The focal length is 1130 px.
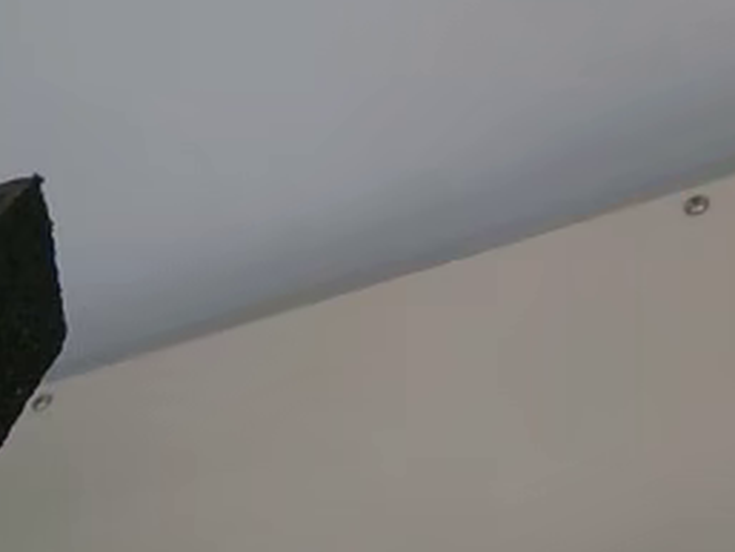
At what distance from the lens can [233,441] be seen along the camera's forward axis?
2.074 ft

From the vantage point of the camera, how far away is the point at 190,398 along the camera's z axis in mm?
685

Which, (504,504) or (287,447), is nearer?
(504,504)

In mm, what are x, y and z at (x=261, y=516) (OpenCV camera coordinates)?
(-51, 119, 576)

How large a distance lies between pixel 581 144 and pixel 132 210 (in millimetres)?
299

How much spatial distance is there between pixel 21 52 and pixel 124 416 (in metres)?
0.229

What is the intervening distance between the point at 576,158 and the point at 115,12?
28.5 cm

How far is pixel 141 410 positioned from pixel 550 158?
290mm

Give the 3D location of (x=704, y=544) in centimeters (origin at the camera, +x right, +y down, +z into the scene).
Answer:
(13.1, 10.4, 42.9)

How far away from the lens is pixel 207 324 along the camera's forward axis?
797mm

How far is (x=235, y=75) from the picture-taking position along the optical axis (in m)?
0.681

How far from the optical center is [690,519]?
442mm

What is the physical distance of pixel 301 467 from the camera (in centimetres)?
58.8

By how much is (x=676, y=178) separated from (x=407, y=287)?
17.4 centimetres

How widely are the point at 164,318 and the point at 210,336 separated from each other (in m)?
0.085

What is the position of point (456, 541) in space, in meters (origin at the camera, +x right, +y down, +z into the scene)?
(0.040, 0.116, 0.497)

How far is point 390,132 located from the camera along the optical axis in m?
0.683

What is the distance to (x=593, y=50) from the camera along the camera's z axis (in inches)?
24.55

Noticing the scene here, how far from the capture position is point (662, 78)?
62.5cm
